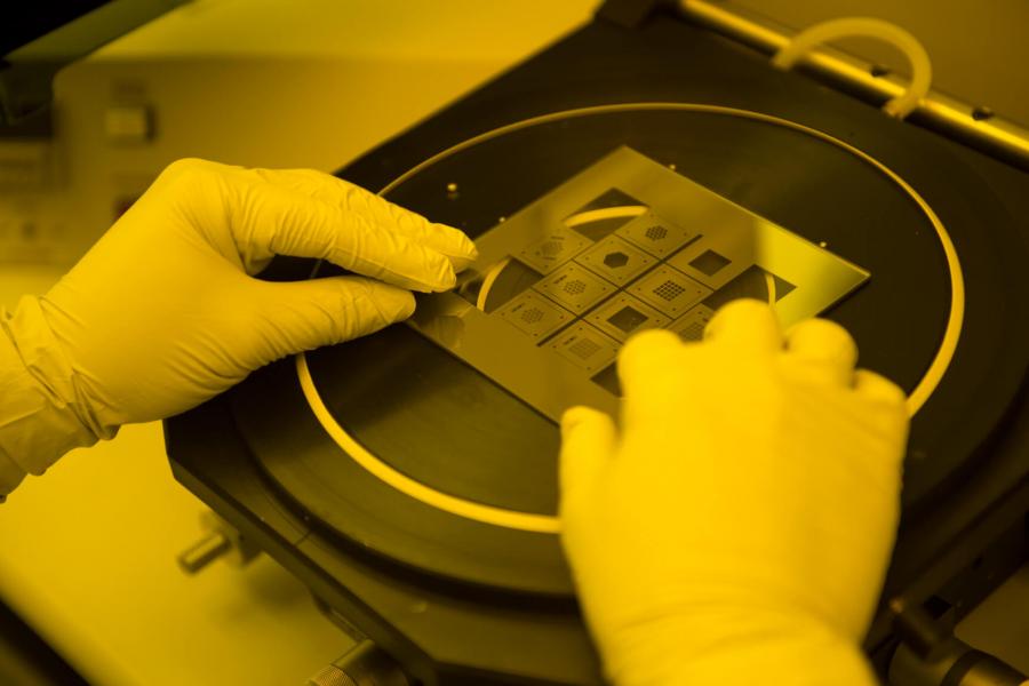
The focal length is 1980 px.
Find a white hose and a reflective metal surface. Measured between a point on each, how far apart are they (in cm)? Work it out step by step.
White hose: at (868, 31), depth ≈ 79.0 cm
Reflective metal surface: at (617, 280), depth ≈ 73.9 cm
Gap across the image ≈ 14.4 cm
Depth gap = 79.0 − 73.9 = 5.1 cm
Straight-line distance = √(gap across the image² + depth gap²) = √(14.4² + 5.1²) = 15.3 cm
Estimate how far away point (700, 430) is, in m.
0.623
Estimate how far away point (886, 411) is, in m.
0.641
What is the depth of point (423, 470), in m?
0.678
